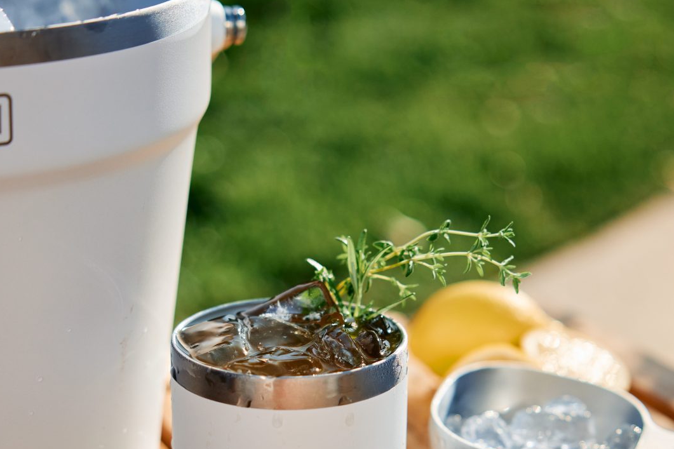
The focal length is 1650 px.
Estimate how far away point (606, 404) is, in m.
0.682
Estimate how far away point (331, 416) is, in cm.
56.0
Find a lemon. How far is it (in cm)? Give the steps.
Pixel: (471, 321)
Edge pixels: (410, 338), (535, 303)
Size in pixels = sqrt((535 - 410)**2 + (338 - 303)**2) = 130 px
True size ~ 6.2 cm
Depth = focal length * true size / size in pixels = 1650 * 6.2 / 130 = 78.7 cm
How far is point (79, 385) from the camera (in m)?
0.594
